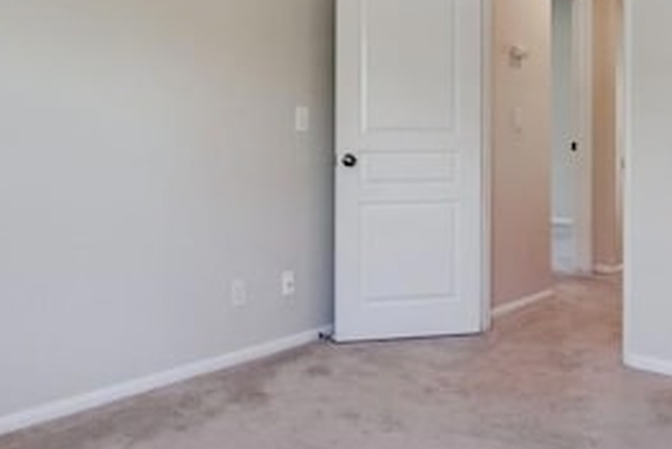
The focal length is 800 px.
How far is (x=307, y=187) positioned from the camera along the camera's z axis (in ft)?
13.2

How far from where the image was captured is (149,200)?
335 cm

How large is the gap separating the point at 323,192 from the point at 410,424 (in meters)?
1.46

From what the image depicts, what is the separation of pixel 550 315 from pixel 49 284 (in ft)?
9.14

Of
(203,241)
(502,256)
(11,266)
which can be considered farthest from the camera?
(502,256)

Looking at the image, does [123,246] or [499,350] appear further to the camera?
[499,350]

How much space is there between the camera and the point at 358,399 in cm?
327

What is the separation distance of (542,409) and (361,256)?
1.25 metres

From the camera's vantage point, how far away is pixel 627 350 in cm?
365

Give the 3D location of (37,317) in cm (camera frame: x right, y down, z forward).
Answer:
(-110, 33, 303)

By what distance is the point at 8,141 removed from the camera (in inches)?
113

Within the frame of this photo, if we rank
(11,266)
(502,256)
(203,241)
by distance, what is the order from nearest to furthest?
1. (11,266)
2. (203,241)
3. (502,256)

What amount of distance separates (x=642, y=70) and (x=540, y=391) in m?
1.46

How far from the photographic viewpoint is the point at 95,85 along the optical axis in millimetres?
3103

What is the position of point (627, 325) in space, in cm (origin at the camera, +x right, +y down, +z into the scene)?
(131, 44, 364)

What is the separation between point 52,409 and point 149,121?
116 centimetres

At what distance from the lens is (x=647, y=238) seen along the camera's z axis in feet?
11.5

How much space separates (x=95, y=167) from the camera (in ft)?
10.3

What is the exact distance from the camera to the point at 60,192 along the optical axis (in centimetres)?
304

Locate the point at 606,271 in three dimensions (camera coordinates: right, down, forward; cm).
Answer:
(198, 33, 586)

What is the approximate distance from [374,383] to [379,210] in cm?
93

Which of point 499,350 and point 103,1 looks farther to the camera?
point 499,350
